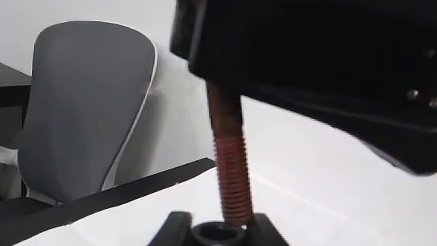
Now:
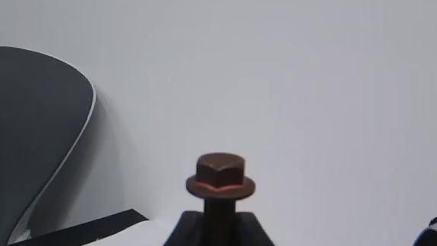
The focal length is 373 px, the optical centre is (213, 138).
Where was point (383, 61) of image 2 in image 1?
out of view
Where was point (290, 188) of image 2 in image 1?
hidden
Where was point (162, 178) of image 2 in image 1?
hidden
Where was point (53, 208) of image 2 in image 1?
[134, 167]
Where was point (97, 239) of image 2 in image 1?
[176, 183]
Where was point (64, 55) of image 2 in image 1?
[122, 19]
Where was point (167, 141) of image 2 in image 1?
hidden
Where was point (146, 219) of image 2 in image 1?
hidden
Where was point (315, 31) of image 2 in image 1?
out of view
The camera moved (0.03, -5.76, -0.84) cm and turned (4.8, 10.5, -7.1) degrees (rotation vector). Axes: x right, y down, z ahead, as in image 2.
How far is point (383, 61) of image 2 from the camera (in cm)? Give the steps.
Same point in image 1: out of view, so can't triangulate
Depth by eye: about 58.5 cm
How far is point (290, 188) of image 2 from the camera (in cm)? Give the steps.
Same point in image 1: hidden, so can't triangulate
Depth by eye: about 68.0 cm
